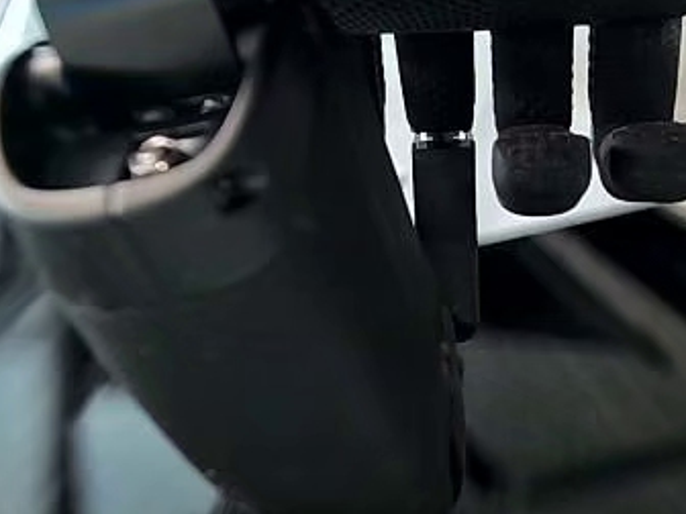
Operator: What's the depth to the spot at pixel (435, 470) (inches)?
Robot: I'd say 4.1 inches.
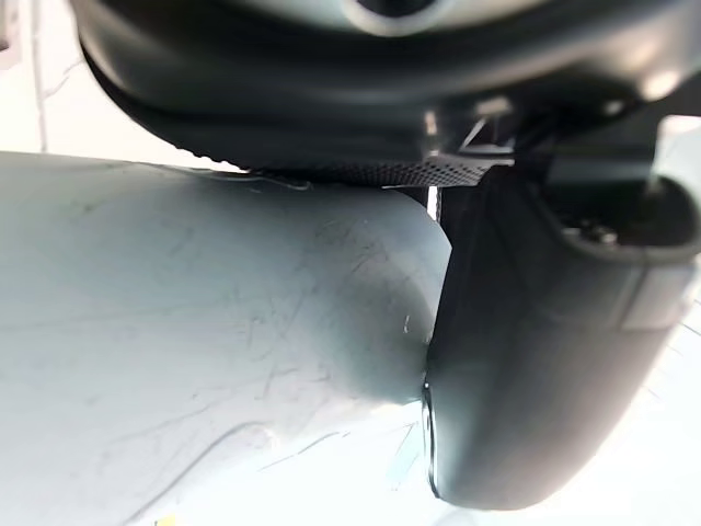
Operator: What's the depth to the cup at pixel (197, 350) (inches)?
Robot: I'd say 2.2 inches.
